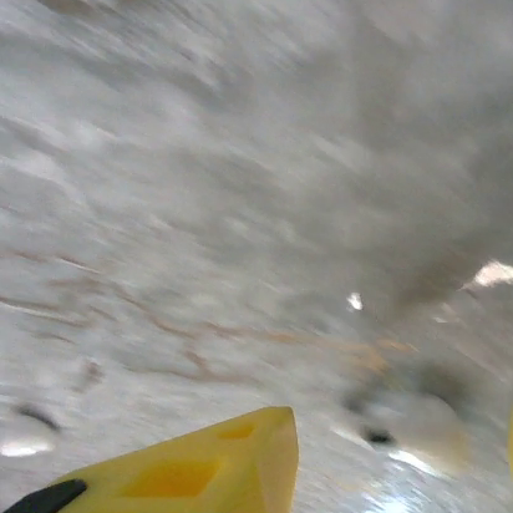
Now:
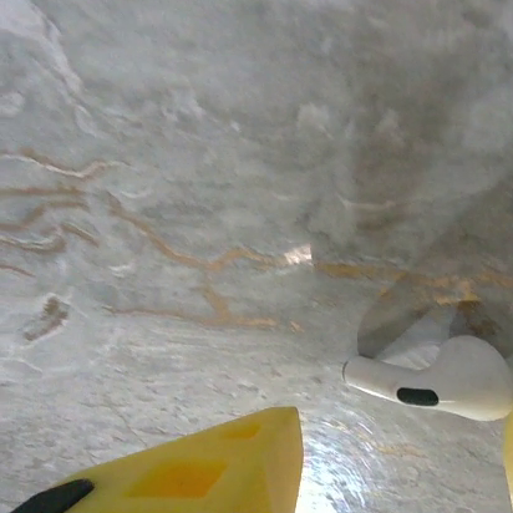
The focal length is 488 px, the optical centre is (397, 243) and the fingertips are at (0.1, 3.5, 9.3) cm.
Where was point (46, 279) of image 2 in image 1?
[82, 345]
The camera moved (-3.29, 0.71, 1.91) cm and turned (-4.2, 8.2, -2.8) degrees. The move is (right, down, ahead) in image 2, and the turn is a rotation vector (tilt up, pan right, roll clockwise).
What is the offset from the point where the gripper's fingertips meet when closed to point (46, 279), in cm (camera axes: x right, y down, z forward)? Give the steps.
Same point in image 1: (82, 345)
Lens distortion: small
Without the rotation = (82, 345) rotated by (4.2, -8.2, 2.8) degrees = (-27, 299)
Parallax in x = -27 − 46 = -73 px
Pixels from centre = -27 − 397 = -424 px
Depth = (focal length × move right − pixels from centre × move ahead) ÷ parallax = (488 × (-3.29) − (-424) × 1.91) ÷ (-73) = (-1605.52 − (-809.84)) ÷ (-73) = -795.68 ÷ (-73) = 10.9 cm
Right of the camera = (x − centre x) × depth ÷ focal length = (46 − 397) × 10.9 ÷ 488 = -7.8 cm
Down from the camera = (y − centre y) × depth ÷ focal length = (279 − 243) × 10.9 ÷ 488 = 0.8 cm
Offset = (right, down, depth) − fingertips = (-7.8, 0.8, 10.9) − (0.1, 3.5, 9.3) = (-7.9, -2.7, 1.6) cm
Between the fingers? no
